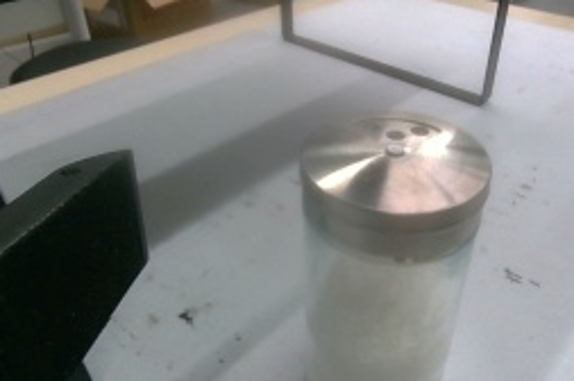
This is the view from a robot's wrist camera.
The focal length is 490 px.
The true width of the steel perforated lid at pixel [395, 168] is 4.3cm.
